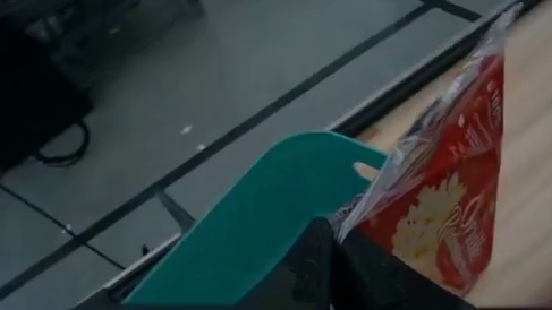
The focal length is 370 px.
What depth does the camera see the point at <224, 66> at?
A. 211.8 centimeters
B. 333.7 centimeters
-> A
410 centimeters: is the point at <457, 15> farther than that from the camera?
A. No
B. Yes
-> A
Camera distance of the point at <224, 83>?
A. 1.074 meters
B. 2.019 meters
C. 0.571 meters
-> B
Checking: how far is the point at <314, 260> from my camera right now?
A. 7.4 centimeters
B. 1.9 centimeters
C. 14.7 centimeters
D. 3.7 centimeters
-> A
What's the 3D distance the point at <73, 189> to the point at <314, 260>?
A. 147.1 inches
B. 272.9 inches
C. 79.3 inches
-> C
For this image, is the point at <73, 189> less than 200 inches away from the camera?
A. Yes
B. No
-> A
